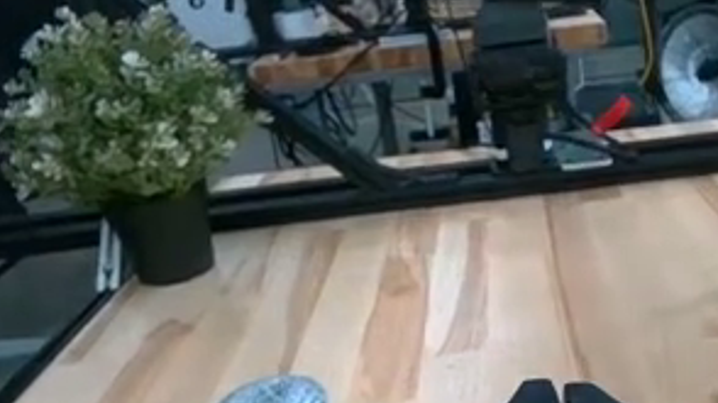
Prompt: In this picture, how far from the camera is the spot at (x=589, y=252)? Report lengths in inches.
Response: around 24.3 in

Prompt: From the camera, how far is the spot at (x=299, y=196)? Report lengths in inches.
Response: around 32.6 in

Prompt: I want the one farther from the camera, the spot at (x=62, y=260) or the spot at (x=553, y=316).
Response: the spot at (x=62, y=260)

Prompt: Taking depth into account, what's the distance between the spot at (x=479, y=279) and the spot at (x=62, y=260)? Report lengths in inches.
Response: around 17.3 in

